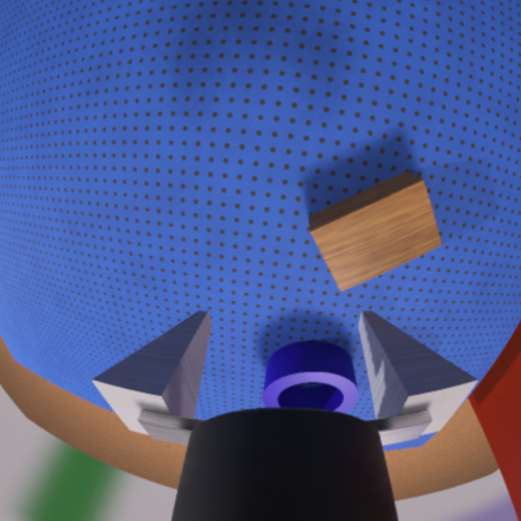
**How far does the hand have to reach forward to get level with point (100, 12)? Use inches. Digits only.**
5.2

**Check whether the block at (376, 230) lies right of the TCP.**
Yes.

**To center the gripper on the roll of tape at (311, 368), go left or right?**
right

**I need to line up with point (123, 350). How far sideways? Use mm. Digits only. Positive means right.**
-237

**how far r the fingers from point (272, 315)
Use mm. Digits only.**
148

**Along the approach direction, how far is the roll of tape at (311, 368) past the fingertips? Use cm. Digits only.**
6.9

